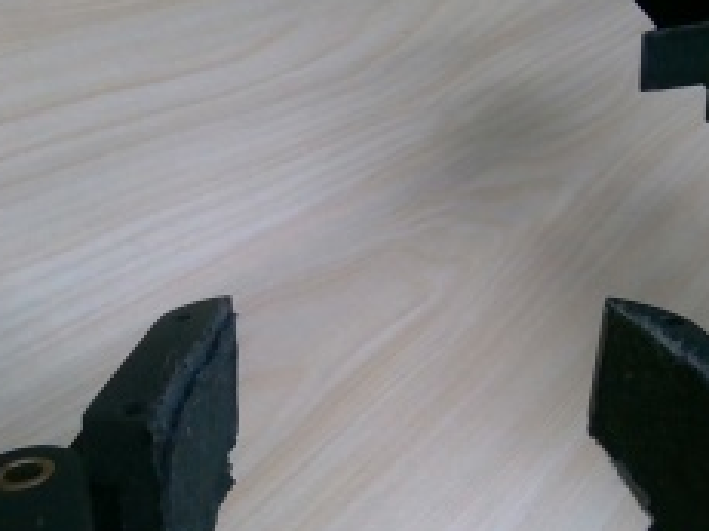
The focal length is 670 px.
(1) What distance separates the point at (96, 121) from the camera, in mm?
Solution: 257 millimeters
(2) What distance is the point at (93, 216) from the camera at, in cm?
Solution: 23.8 centimeters
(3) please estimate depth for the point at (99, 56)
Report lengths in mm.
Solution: 271 millimeters
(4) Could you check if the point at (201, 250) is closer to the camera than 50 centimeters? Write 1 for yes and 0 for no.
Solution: 1
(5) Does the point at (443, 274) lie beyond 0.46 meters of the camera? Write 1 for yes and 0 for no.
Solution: 0
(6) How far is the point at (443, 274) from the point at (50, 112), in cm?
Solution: 17.2 centimeters
